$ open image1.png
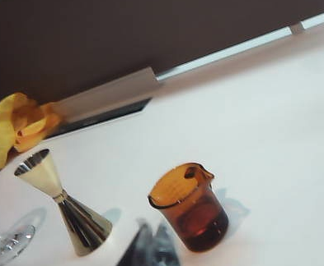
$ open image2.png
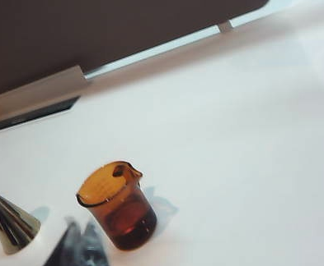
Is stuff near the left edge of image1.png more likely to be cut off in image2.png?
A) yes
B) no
A)
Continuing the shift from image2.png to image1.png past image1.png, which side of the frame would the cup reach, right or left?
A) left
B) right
B)
